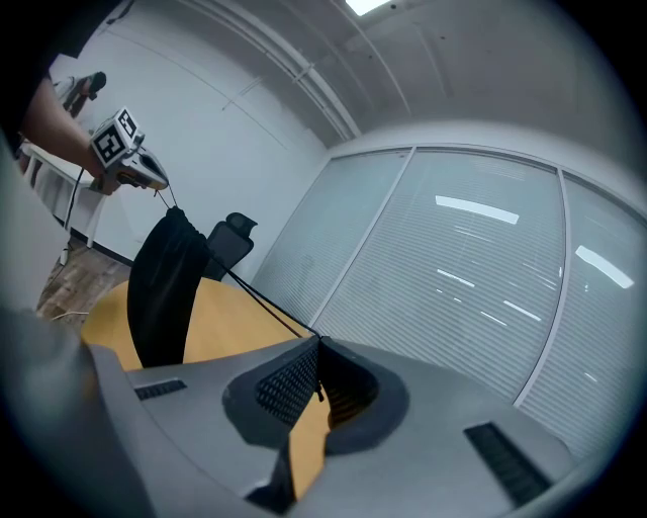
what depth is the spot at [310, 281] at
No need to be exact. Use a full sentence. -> The distance between the lens and the spot at [310, 281] is 1.11 metres.
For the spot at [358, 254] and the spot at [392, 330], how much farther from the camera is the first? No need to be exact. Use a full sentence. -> With the spot at [392, 330] set to zero depth, the spot at [358, 254] sits at 0.30 metres.
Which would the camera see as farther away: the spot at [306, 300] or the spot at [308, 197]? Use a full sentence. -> Of the spot at [306, 300] and the spot at [308, 197], the one sitting further away is the spot at [308, 197].
